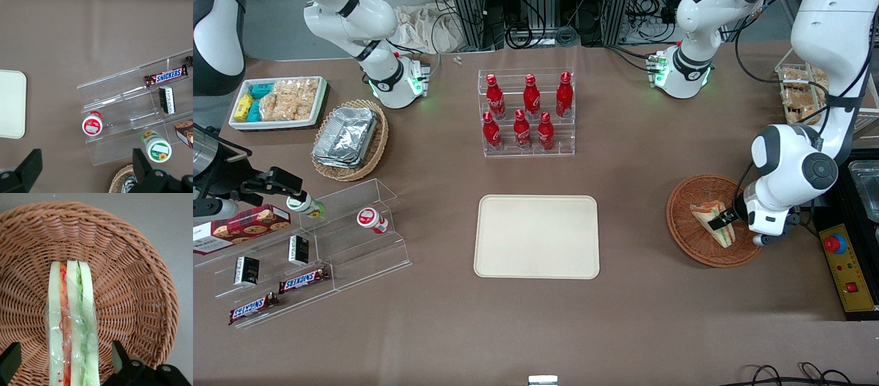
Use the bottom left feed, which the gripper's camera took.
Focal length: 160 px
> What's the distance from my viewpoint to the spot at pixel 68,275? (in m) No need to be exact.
About 0.18 m.
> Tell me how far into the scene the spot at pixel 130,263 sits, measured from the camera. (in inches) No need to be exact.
About 8 in.
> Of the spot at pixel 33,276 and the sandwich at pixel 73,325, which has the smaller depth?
The sandwich at pixel 73,325.
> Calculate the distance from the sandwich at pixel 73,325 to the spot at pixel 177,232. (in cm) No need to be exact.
About 20 cm.
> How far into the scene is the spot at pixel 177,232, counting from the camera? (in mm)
About 233 mm.
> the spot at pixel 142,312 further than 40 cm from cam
No.
